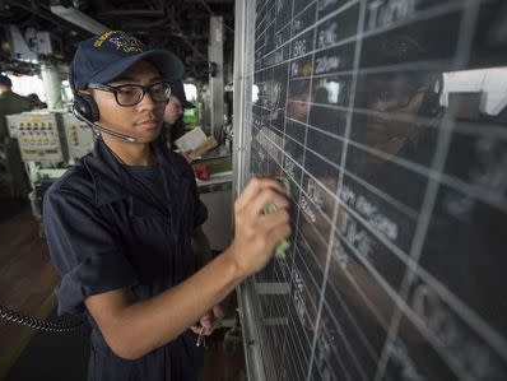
Can you estimate how long the headset microphone located at (102,128) is?
5.9 inches

Measure the eyeglasses located at (135,92) for me, longest side.
6.6 inches

I want to know how far the navy blue ball cap located at (119,59) is from the camera.
29.2 inches

Along whichever side is longest, how long is the headset located at (91,111)?
7.9 inches

What is the true 3D distance from the eyeglasses located at (135,92) to the navy blue ball cap located at (119,59)?
2.7 inches

